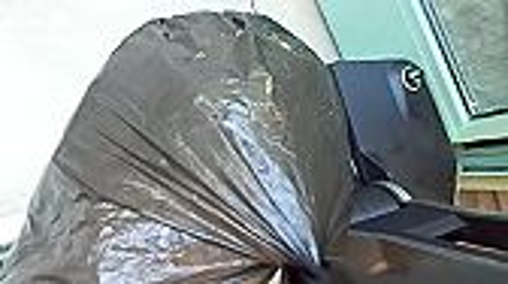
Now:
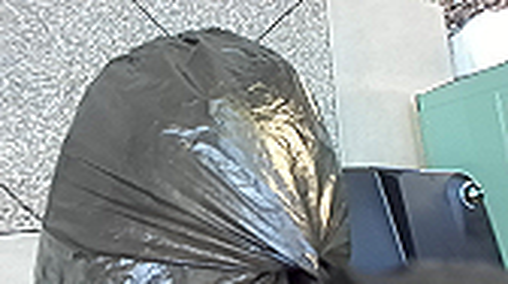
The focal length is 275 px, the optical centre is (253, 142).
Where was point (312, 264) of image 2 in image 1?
moved
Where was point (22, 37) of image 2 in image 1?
out of view
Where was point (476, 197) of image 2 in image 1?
[417, 76]
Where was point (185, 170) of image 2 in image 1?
moved
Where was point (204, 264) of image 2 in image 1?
moved
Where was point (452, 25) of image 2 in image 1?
out of view
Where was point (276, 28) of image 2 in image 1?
out of view
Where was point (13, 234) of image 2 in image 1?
out of view
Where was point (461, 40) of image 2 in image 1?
out of view
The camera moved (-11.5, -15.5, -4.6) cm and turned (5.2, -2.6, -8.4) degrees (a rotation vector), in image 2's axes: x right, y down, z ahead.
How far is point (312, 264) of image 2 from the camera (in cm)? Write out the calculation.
Same point in image 1: it moved, so can't triangulate
Depth ≈ 12.5 cm
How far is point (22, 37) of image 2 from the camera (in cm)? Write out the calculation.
Same point in image 1: out of view, so can't triangulate
Depth ≈ 70.2 cm
